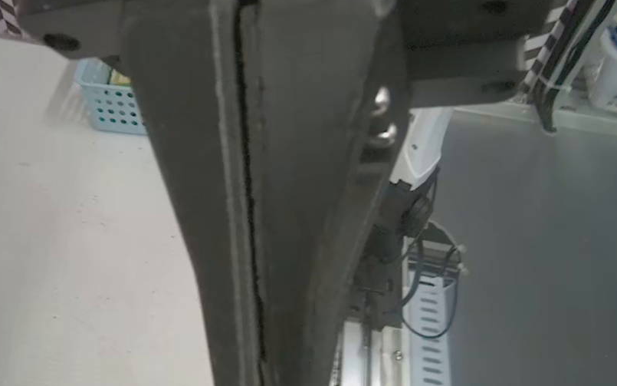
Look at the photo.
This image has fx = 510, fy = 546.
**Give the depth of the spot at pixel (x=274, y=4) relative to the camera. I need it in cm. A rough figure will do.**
8 cm.

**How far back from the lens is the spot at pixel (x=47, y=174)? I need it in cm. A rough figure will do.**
60 cm.

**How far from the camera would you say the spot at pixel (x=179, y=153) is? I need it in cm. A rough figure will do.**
9 cm.

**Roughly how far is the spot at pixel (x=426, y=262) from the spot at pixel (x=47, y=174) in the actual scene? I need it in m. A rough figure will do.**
0.47 m.

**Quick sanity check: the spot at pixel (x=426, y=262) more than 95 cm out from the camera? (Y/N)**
N.

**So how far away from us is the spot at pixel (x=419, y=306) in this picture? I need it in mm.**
593 mm.

